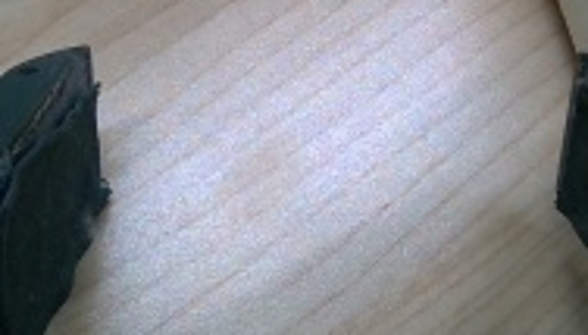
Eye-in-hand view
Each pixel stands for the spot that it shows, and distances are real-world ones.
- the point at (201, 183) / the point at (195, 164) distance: 0.3 centimetres
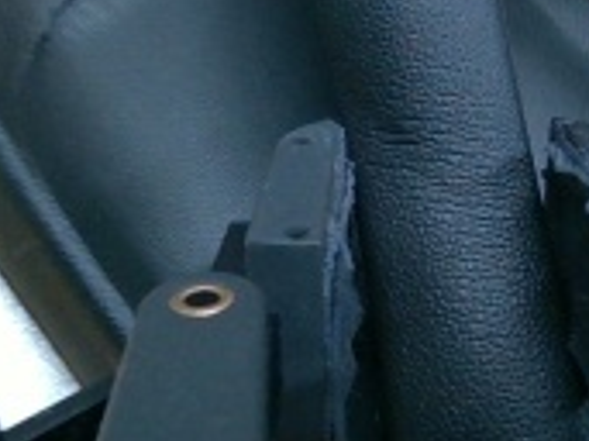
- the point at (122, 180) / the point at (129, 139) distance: 0.8 centimetres
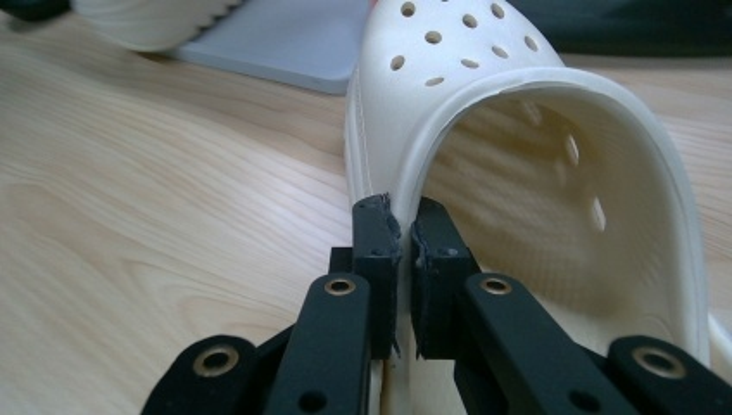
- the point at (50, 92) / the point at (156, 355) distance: 25.9 centimetres
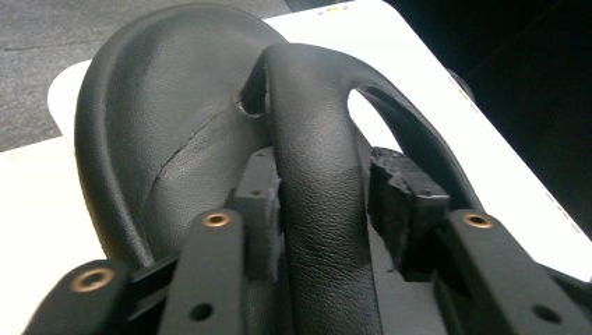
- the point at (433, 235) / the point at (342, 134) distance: 3.9 centimetres
